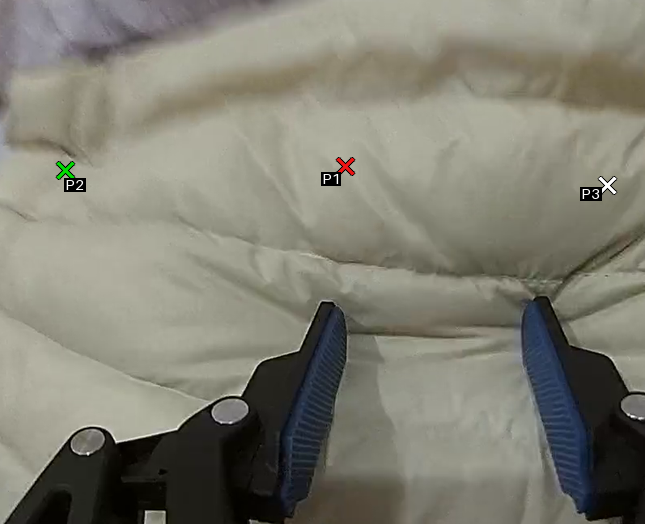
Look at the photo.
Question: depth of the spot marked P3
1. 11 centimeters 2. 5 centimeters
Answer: 1.

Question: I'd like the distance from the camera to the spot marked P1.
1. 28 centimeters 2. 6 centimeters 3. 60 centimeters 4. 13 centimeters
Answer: 4.

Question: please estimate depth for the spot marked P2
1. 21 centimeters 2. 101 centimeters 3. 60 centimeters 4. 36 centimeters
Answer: 1.

